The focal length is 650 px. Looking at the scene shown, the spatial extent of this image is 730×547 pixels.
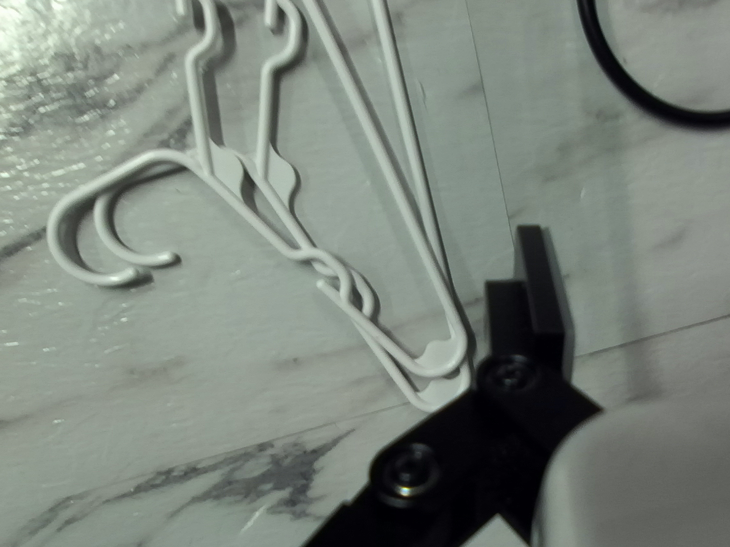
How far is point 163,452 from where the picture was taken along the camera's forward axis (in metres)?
0.359

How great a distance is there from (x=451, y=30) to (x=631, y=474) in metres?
0.305

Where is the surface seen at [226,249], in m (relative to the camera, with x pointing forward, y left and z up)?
(0.343, 0.069, 0.012)

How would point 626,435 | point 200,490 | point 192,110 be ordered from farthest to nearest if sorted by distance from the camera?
point 200,490 > point 192,110 > point 626,435

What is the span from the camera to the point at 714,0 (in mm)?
337

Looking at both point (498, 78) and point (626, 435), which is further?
point (498, 78)

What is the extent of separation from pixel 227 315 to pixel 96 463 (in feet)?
0.328

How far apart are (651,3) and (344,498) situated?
322mm

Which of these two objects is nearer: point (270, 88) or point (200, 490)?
point (270, 88)

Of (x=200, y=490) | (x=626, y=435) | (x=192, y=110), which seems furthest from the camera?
(x=200, y=490)

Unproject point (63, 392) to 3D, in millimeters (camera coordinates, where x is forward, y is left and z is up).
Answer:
(349, 147, -59)

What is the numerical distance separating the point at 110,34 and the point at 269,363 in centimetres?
17.7

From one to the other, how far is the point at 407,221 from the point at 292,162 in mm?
65

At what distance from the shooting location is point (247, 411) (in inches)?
14.11

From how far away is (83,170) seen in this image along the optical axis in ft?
1.086

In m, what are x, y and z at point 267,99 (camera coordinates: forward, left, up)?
(0.331, 0.047, 0.087)

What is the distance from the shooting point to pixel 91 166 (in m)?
0.331

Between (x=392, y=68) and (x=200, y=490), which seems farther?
(x=200, y=490)

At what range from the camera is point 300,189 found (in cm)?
34.1

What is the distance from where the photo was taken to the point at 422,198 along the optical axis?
1.118 ft

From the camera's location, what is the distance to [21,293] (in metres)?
0.339

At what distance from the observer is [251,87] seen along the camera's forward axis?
0.331 meters
